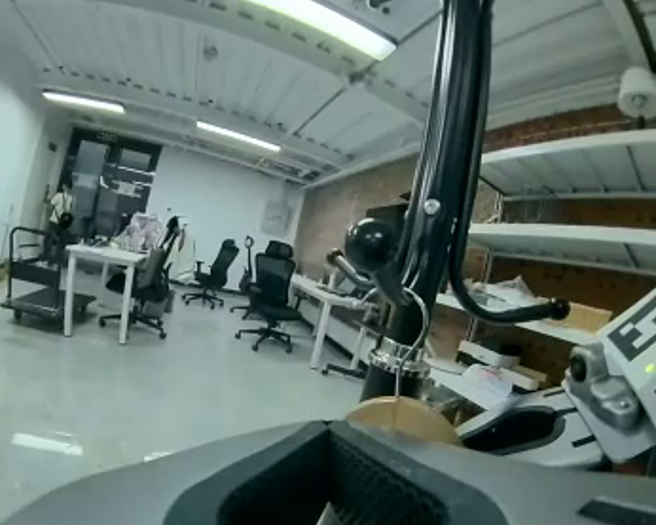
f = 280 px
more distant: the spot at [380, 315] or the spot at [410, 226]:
The spot at [380, 315]
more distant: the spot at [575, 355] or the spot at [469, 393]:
The spot at [469, 393]
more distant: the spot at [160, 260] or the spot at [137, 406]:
The spot at [160, 260]
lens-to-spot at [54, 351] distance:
5.1 feet
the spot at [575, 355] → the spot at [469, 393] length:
4.6 feet
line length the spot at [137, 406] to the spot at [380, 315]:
6.8 feet
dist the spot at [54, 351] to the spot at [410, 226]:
8.4 feet
